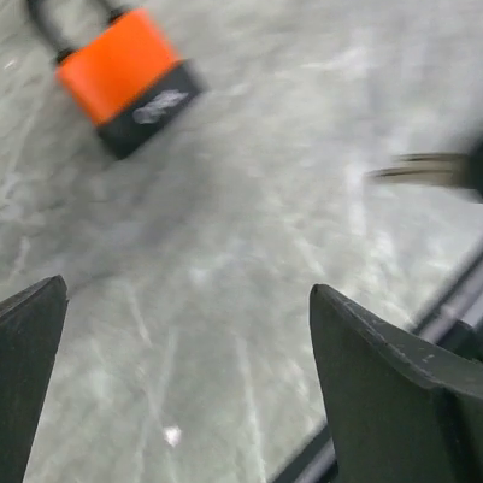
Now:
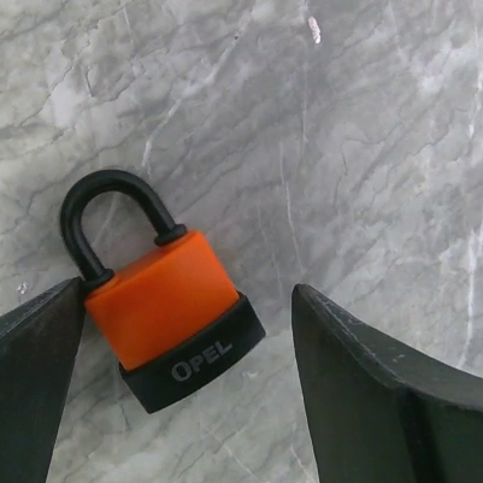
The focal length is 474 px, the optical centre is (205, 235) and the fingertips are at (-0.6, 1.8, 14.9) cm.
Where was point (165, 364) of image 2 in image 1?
[127, 112]
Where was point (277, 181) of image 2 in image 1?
out of view
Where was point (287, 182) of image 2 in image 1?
out of view
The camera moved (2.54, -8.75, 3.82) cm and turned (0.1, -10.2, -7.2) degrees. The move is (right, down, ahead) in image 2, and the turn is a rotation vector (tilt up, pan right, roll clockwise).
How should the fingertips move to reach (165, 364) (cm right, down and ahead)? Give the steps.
Match in image 1: (127, 112)
Lens distortion: small
Corrected for the turn = (127, 112) rotated by (-0.1, 10.2, 7.2) degrees = (228, 111)
Disparity in y = 111 − 364 = -253 px
Pixels from centre = 111 − 235 = -124 px
Depth = (focal length × move down − pixels from centre × move ahead) / disparity = (474 × (-8.75) − (-124) × 3.82) / (-253) = (-4147.5 − (-473.68)) / (-253) = -3673.82 / (-253) = 14.5 cm
Right of the camera = (x − centre x) × depth / focal length = (165 − 205) × 14.5 / 474 = -1.2 cm
Down from the camera = (y − centre y) × depth / focal length = (364 − 235) × 14.5 / 474 = 3.9 cm
From the fingertips = (right, down, depth) − fingertips = (-1.2, 3.9, 14.5) − (-0.6, 1.8, 14.9) = (-0.6, 2.1, -0.4) cm
Between the fingers? maybe
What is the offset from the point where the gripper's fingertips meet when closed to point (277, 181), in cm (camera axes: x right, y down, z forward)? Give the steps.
Match in image 1: out of view, so can't triangulate
Estimated depth ≈ 16.7 cm
Right of the camera = (x − centre x) × depth / focal length = (277 − 205) × 16.7 / 474 = 2.5 cm
Down from the camera = (y − centre y) × depth / focal length = (181 − 235) × 16.7 / 474 = -1.9 cm
From the fingertips = (right, down, depth) − fingertips = (2.5, -1.9, 16.7) − (-0.6, 1.8, 14.9) = (3.1, -3.7, 1.8) cm
Between the fingers? no
